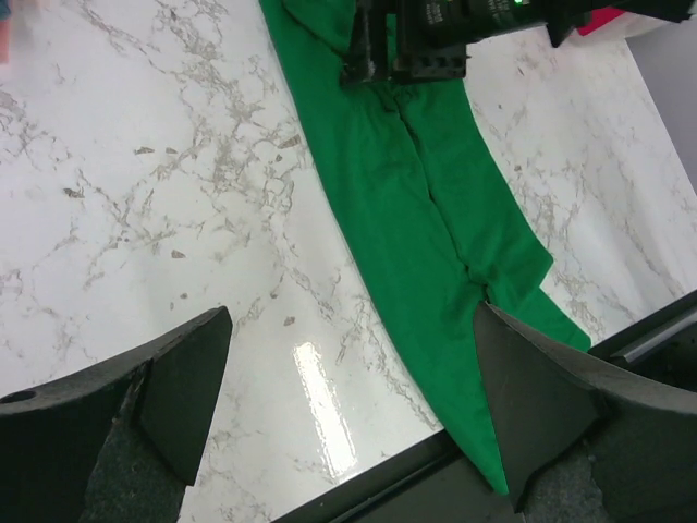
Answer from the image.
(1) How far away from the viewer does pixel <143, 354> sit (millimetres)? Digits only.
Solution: 100
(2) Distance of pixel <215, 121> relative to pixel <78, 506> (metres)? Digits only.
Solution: 0.357
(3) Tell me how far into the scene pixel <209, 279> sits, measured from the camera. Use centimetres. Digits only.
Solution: 34.3
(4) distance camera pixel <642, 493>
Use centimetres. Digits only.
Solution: 6.5
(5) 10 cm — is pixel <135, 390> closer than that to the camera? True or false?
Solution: True.
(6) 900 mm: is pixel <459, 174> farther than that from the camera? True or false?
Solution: False.
